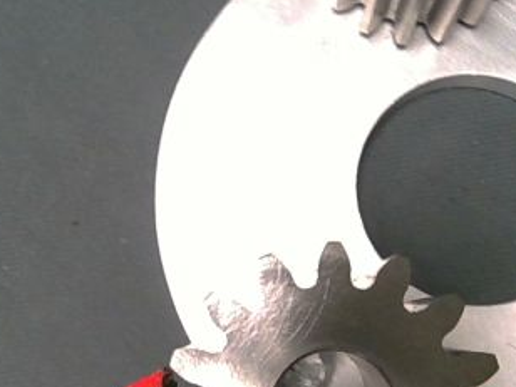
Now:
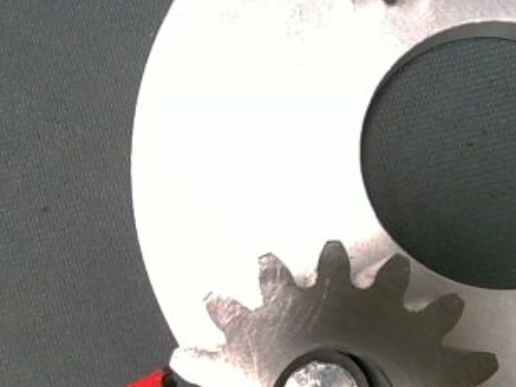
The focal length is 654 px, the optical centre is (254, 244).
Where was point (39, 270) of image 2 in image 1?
[65, 275]
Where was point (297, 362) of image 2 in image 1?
moved
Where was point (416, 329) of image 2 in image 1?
on the gripper
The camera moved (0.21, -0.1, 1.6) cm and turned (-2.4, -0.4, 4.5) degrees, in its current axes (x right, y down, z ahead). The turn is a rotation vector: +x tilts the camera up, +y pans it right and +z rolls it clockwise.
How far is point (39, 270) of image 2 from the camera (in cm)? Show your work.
Match in image 1: (65, 275)
Lens distortion: small
Without the rotation = (65, 275) rotated by (2.4, 0.4, -4.5) degrees = (72, 262)
Disparity in x = 72 - 39 = 33 px
Pixels from centre = 72 - 254 = -182 px
Depth = (focal length * move right - pixels from centre * move ahead) / disparity = (654 * 0.21 - (-182) * 1.6) / 33 = (137.34 - (-291.2)) / 33 = 428.54 / 33 = 13.0 cm
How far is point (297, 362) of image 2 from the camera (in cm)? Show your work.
Match in image 1: it moved, so can't triangulate
Depth by eye ≈ 7.8 cm
